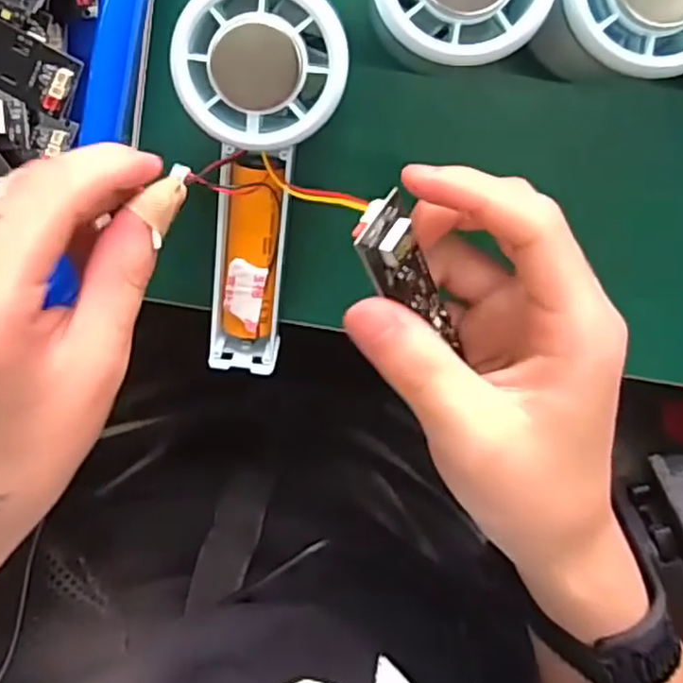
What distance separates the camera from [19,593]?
0.317m

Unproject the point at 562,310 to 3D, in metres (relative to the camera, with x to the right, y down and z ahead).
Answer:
(0.065, -0.013, 0.211)

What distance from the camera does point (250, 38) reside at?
197 millimetres

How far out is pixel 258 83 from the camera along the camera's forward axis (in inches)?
8.04

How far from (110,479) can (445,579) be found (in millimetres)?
184

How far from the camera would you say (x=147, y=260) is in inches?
7.85

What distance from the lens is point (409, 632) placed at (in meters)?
0.394

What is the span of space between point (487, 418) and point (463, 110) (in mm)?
127

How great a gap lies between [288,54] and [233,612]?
0.237 meters

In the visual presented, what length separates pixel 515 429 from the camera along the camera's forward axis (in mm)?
224

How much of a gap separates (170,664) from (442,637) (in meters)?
0.145

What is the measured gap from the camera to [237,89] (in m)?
0.206

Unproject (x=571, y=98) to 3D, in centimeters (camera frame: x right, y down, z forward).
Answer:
(9.2, -10.0, 26.5)

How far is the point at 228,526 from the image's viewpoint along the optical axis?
0.346 m

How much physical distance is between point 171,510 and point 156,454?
3.0 centimetres

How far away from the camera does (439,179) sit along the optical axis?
0.674 feet

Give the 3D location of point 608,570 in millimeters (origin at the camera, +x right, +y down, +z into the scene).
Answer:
(88, 70, 264)
